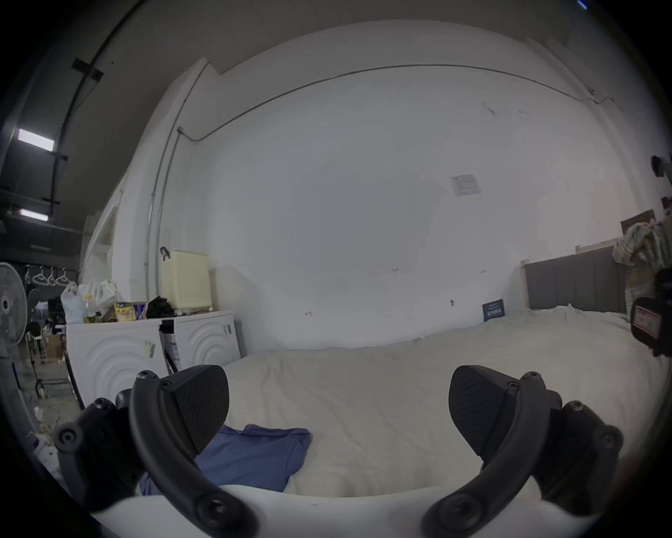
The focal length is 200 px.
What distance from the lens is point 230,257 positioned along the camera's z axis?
1596 mm

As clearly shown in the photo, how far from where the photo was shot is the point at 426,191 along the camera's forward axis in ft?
4.094

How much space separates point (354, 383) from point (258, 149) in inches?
81.81

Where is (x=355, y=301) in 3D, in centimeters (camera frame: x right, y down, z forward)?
(12.2, 20.7, 130.1)

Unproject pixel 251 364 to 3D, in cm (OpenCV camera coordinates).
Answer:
(-49.6, 55.2, 100.7)

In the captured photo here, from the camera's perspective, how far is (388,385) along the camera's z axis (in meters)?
0.605

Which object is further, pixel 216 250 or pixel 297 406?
pixel 216 250

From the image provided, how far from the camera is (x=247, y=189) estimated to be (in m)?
1.619

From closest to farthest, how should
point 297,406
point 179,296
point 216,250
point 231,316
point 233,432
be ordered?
point 233,432 → point 297,406 → point 179,296 → point 231,316 → point 216,250

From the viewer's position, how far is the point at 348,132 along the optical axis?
4.699ft

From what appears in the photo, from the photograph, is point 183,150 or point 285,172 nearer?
point 285,172

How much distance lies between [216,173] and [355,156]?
1.523 metres

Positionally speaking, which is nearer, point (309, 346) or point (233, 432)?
point (233, 432)

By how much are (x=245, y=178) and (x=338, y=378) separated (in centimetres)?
181.8

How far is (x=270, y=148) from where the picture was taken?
1.611 metres

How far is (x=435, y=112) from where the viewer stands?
4.135ft

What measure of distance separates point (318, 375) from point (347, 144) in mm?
1627

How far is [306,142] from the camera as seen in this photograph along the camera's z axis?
1518mm

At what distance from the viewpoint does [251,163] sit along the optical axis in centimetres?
165.2

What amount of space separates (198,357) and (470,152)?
7.927ft

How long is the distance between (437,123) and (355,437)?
2.031 meters

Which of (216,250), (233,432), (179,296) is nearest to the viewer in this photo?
(233,432)

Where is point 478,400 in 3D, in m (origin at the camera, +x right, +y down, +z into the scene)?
(0.057, 0.053, 0.055)
